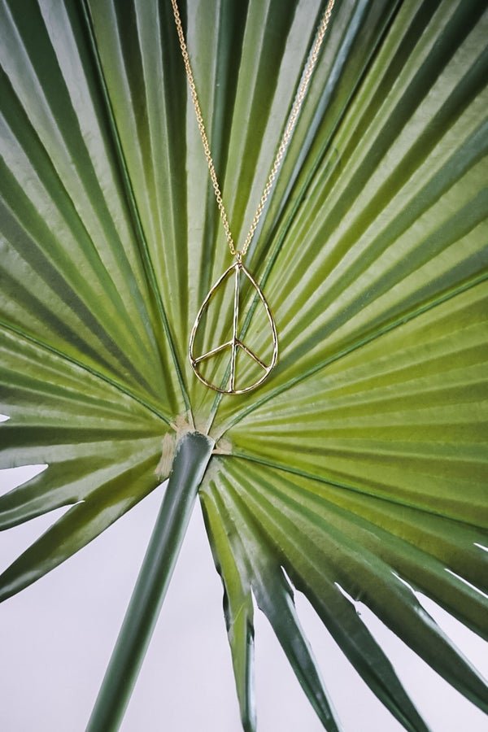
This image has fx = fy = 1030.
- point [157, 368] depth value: 0.328 meters
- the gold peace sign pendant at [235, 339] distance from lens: 0.332 meters
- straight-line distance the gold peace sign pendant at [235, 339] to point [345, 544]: 0.074 meters
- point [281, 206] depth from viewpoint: 0.331 meters
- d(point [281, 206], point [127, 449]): 0.092 meters
